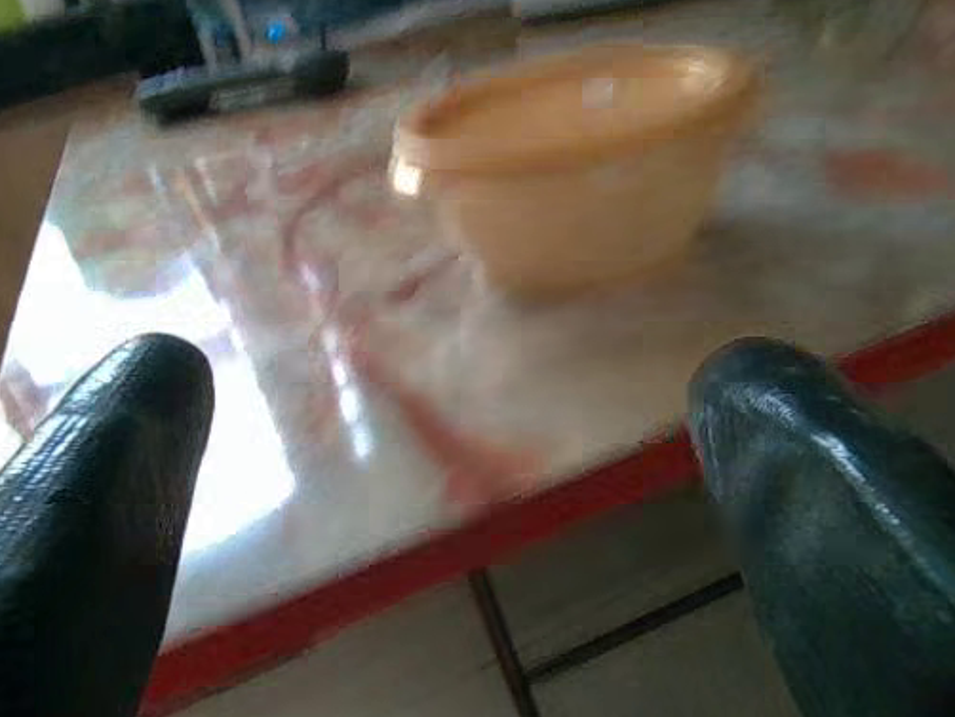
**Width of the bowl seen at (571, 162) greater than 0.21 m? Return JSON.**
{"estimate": false}

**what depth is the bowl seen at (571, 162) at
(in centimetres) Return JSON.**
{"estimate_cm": 23.7}

